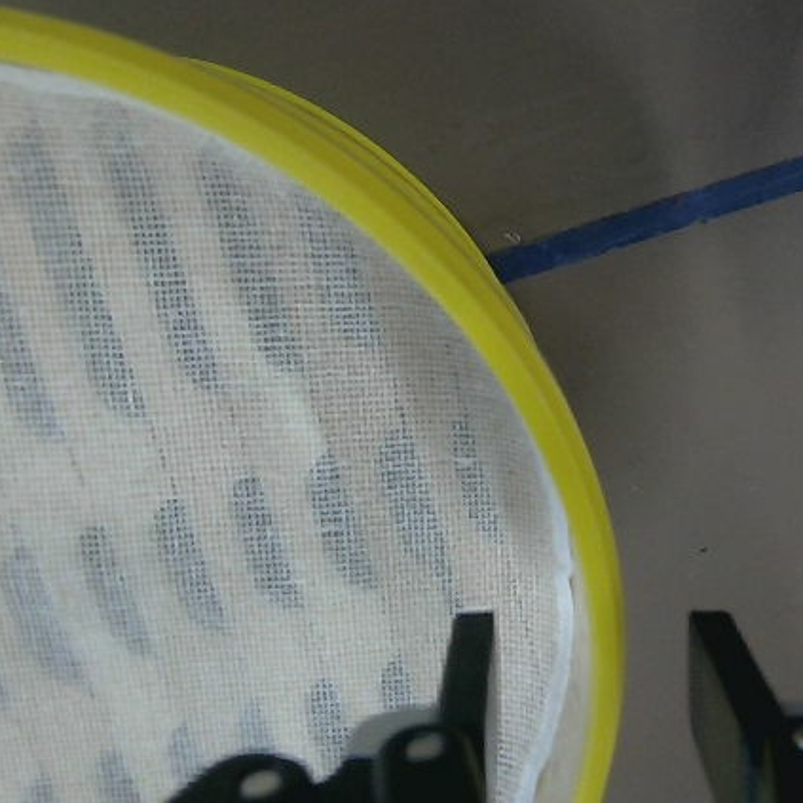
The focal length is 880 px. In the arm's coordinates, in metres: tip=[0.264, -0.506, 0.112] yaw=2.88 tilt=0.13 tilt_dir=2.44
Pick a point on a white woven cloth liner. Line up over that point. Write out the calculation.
White woven cloth liner: at (202, 426)
Where the gripper would land: (590, 665)
Offset right in the picture ≈ -0.071 m
Offset up in the picture ≈ 0.041 m
Picture right, in the arm's axes = (cos(yaw), sin(yaw)) = (cos(2.88), sin(2.88)) = (-0.966, 0.259)
Picture up, in the arm's axes = (-sin(yaw), cos(yaw)) = (-0.259, -0.966)
Move = offset right × picture right + offset up × picture up = -0.071 × (-0.966, 0.259) + 0.041 × (-0.259, -0.966) = (0.058, -0.058) m
Target = tip + move = (0.264, -0.506) + (0.058, -0.058) = (0.322, -0.564) m
Distance to move = √(0.058² + (-0.058)²) = 0.082 m
Lined up before moving (within 0.02 m)? 0.082 ≥ 0.02, so no
